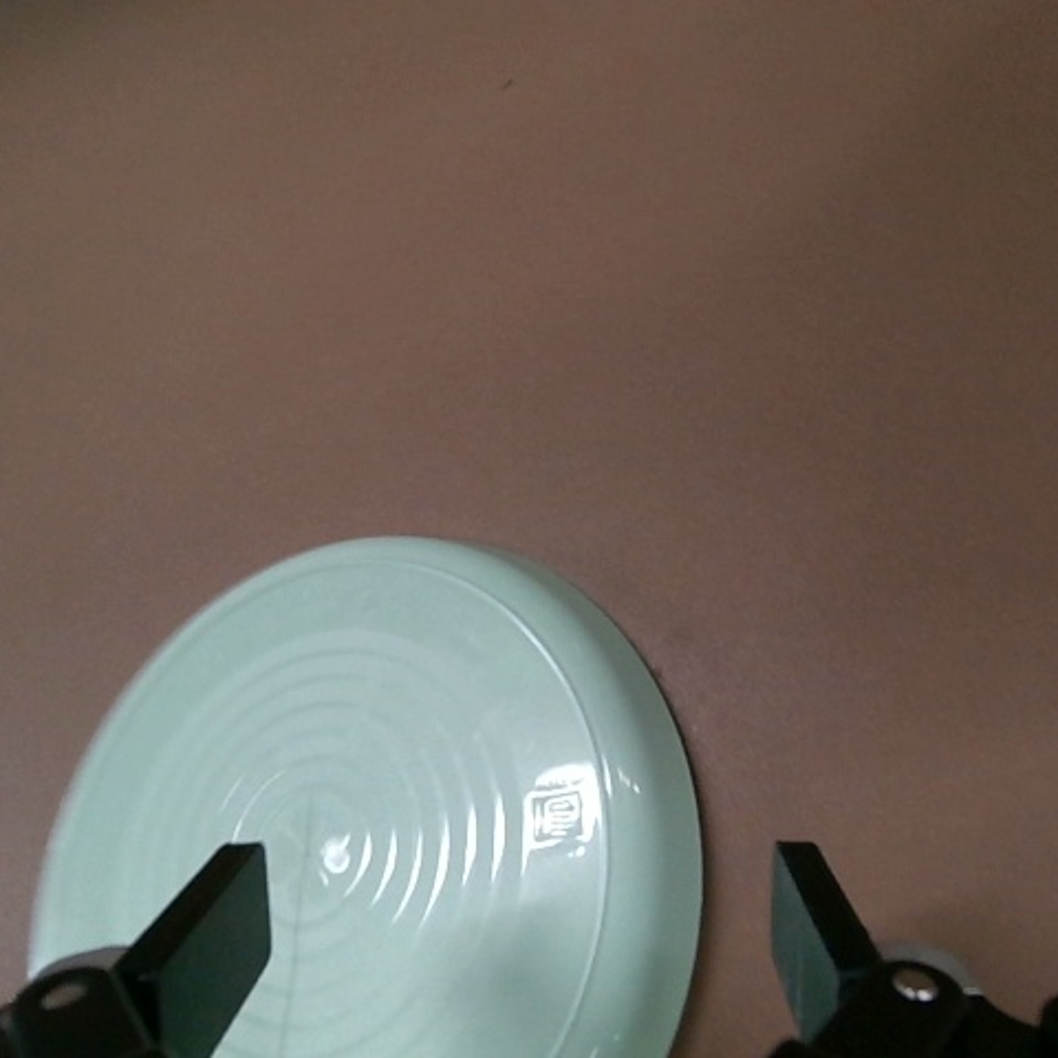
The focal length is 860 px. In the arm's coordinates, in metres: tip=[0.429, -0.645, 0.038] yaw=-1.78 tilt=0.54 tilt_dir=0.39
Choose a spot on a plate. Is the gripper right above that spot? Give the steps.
Plate: pixel (441, 739)
Going straight down, the gripper lands at: (561, 859)
Offset right in the picture ≈ -0.030 m
Offset up in the picture ≈ 0.027 m
Picture right, in the arm's axes = (cos(yaw), sin(yaw)) = (cos(-1.78), sin(-1.78)) = (-0.208, -0.978)
Picture up, in the arm's axes = (-sin(yaw), cos(yaw)) = (0.978, -0.208)
Move = offset right × picture right + offset up × picture up = -0.030 × (-0.208, -0.978) + 0.027 × (0.978, -0.208) = (0.033, 0.024) m
Target = tip + move = (0.429, -0.645) + (0.033, 0.024) = (0.462, -0.621) m
Distance to move = √(0.033² + 0.024²) = 0.041 m
Lined up (within 0.02 m)? 0.041 ≥ 0.02, so no
